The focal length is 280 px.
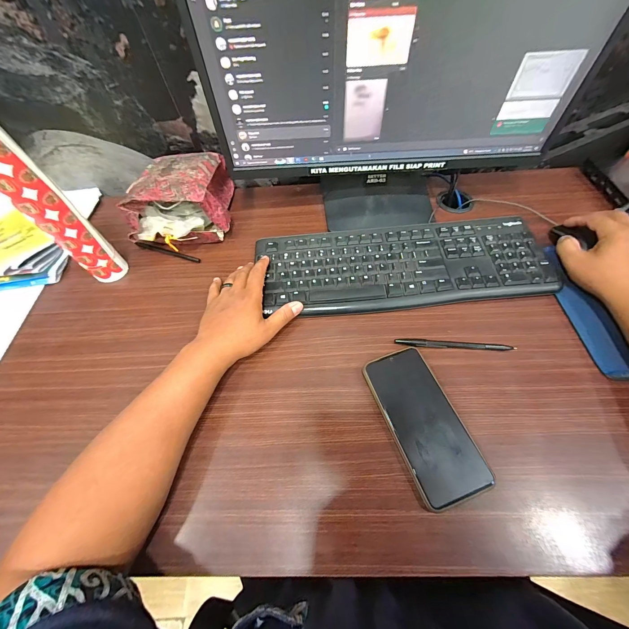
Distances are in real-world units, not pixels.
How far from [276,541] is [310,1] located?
0.566 meters

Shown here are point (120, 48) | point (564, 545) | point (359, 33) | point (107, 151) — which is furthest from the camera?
point (107, 151)

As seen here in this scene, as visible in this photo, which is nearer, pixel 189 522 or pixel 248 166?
pixel 189 522

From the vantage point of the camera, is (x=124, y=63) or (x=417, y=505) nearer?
(x=417, y=505)

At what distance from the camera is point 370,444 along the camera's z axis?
1.047ft

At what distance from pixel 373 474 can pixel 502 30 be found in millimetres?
525

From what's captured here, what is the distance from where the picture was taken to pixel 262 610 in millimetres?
235

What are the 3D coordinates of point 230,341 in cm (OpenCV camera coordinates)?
(-10.3, 3.3, 34.2)

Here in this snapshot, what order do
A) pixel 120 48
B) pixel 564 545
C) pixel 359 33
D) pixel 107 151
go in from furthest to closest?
pixel 107 151, pixel 120 48, pixel 359 33, pixel 564 545

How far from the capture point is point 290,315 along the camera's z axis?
0.386 m

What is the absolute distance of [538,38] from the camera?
32.7 cm

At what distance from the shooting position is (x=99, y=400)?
367mm

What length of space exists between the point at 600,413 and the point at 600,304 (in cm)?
15.2

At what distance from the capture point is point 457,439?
12.00 inches

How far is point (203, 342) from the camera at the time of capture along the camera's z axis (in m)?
0.338

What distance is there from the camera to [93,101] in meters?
0.461

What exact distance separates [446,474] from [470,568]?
0.079 m

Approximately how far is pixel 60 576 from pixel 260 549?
0.521ft

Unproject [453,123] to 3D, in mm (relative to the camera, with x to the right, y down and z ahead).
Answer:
(200, -274, 402)

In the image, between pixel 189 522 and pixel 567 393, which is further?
pixel 567 393

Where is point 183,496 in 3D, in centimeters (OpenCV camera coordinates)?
(-14.3, 19.9, 30.5)

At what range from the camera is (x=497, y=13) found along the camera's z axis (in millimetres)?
311

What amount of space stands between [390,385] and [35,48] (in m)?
0.685
